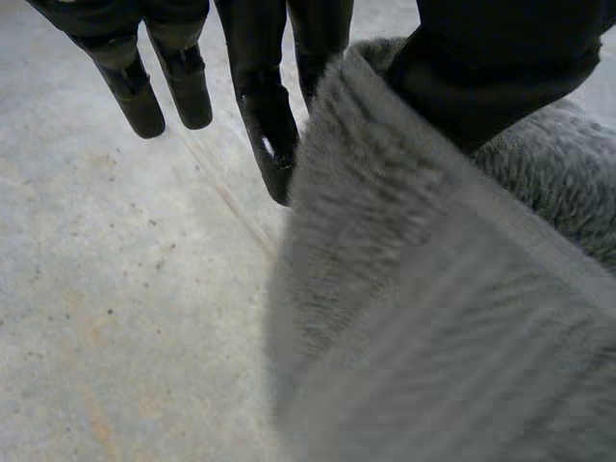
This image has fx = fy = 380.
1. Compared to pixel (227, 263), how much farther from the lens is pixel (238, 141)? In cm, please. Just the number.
13.8
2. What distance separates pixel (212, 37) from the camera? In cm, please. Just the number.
95.9
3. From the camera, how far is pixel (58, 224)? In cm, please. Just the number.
66.5
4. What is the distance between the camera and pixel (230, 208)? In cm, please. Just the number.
71.9
